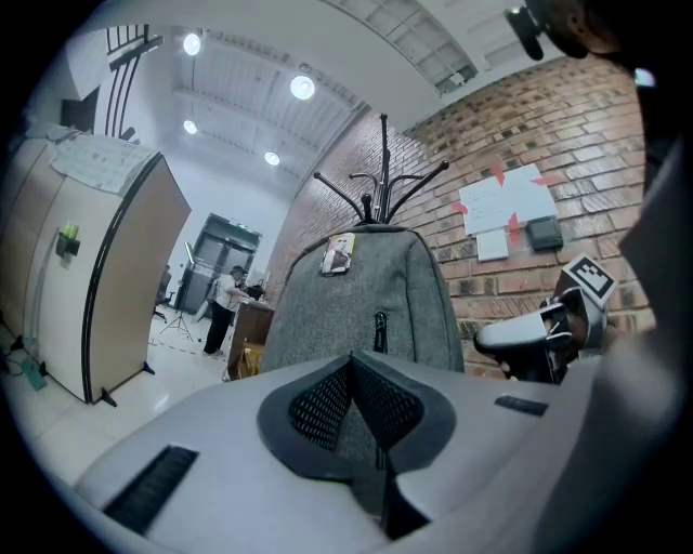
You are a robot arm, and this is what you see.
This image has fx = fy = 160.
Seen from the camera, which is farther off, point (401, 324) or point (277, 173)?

Point (277, 173)

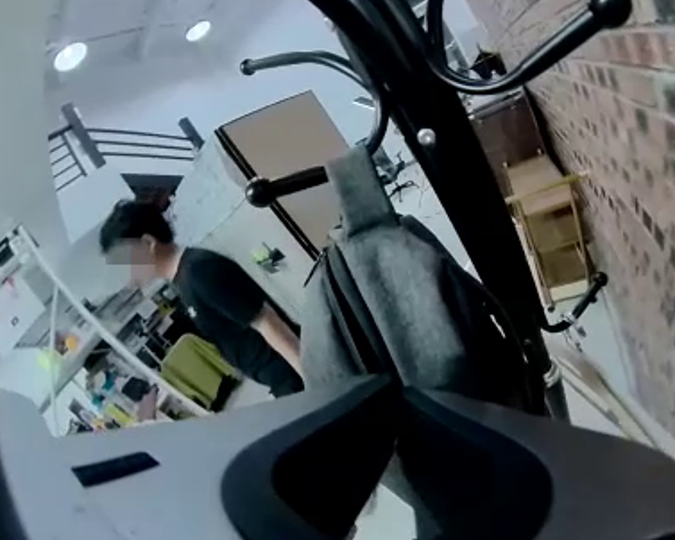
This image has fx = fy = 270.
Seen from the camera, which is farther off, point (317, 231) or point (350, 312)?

Point (317, 231)

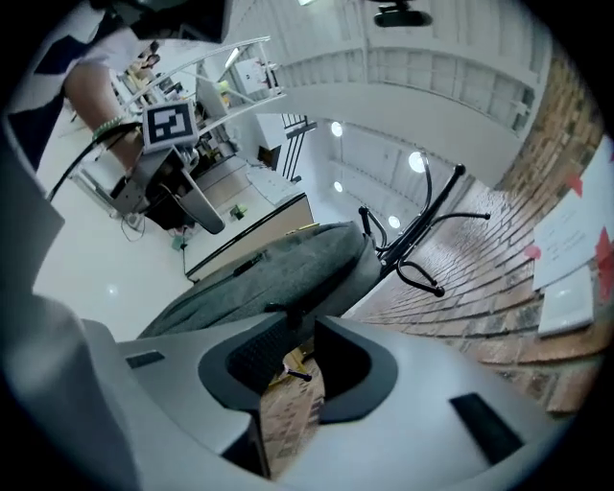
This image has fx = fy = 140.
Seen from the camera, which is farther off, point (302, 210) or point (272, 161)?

Point (272, 161)

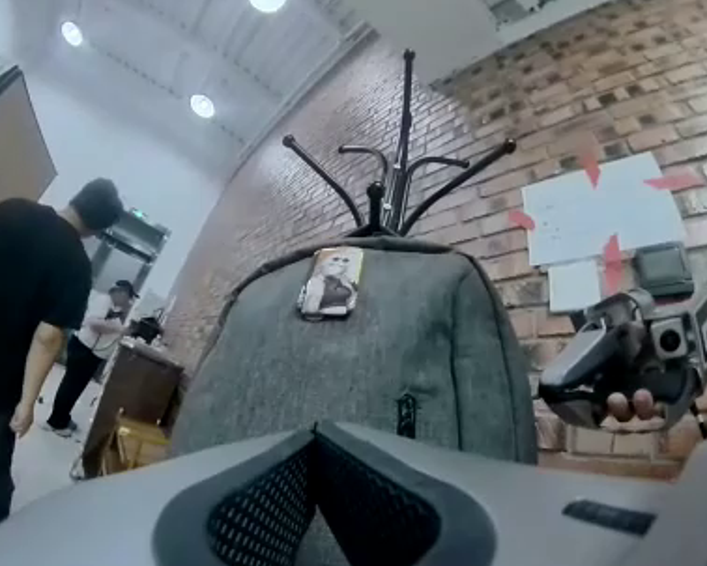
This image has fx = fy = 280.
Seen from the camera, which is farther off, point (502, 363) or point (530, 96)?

Point (530, 96)

